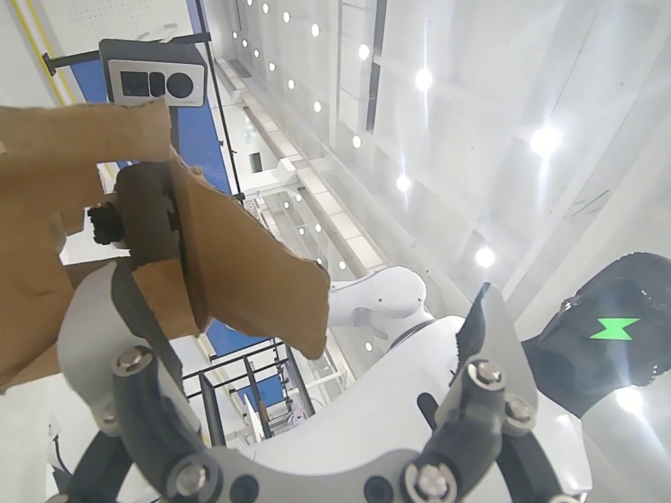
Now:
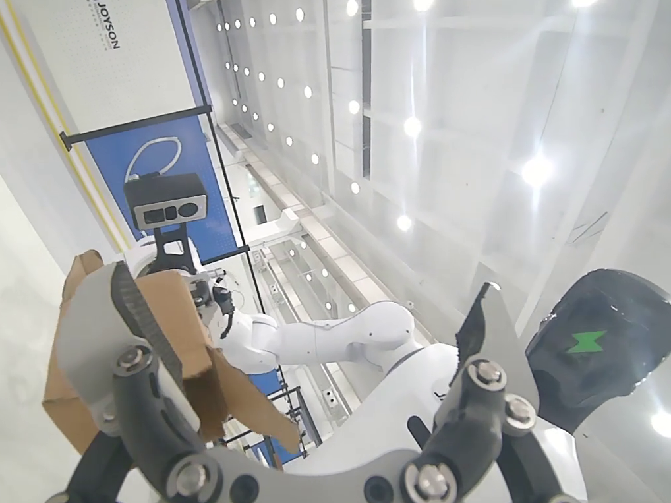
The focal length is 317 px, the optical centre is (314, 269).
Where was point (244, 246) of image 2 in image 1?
[239, 194]
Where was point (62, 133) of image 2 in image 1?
[45, 55]
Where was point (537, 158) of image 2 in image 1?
[547, 127]
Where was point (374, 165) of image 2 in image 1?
[379, 119]
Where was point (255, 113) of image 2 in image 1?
[256, 49]
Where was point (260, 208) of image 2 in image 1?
[256, 156]
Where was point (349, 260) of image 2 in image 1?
[343, 217]
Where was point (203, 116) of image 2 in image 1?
[201, 45]
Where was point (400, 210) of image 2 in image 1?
[400, 169]
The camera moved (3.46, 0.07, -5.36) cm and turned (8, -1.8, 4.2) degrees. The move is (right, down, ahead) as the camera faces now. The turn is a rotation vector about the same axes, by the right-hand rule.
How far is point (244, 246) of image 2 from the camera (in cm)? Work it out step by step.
Same point in image 1: (239, 194)
Lens distortion: small
Without the rotation = (239, 194) rotated by (-8, 1.8, -4.2) degrees = (247, 245)
Shift in x = 247 - 244 = 3 px, too small to triangulate
Depth ≈ 352.1 cm
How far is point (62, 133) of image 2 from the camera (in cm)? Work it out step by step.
Same point in image 1: (45, 55)
Lens distortion: too large to triangulate
Depth ≈ 231.7 cm
